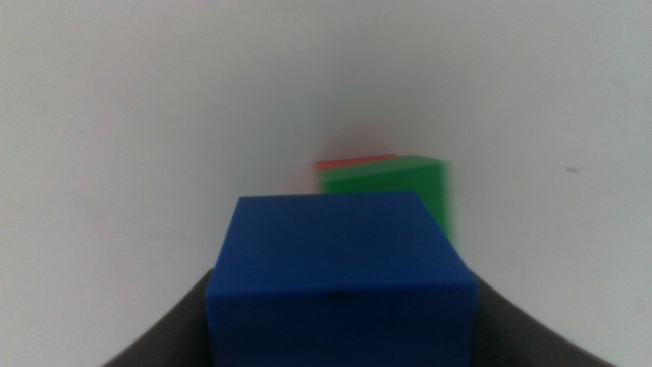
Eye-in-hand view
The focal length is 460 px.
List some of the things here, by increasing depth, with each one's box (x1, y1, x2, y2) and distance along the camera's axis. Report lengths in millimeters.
- green block: [318, 156, 452, 240]; 193 mm
- red block: [314, 154, 399, 171]; 275 mm

